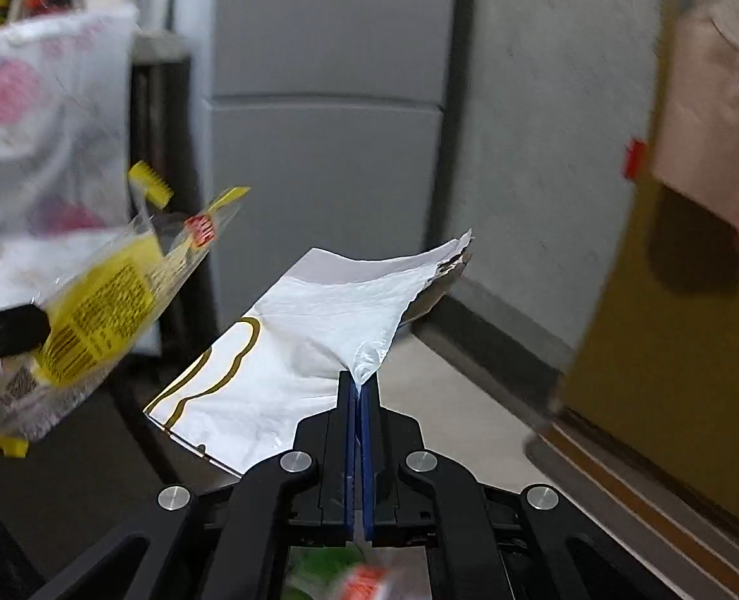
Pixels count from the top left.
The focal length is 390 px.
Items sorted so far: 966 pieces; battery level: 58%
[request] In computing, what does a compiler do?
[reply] It translates source code into a form that a computer can run, such as machine code.
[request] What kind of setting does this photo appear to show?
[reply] An indoor room with a bare grey wall
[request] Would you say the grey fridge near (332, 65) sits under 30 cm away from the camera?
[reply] No
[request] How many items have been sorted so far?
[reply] 966 pieces
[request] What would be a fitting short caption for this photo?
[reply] Robot gripper lifting a piece of litter
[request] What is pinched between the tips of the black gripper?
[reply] A crumpled white paper or plastic packet
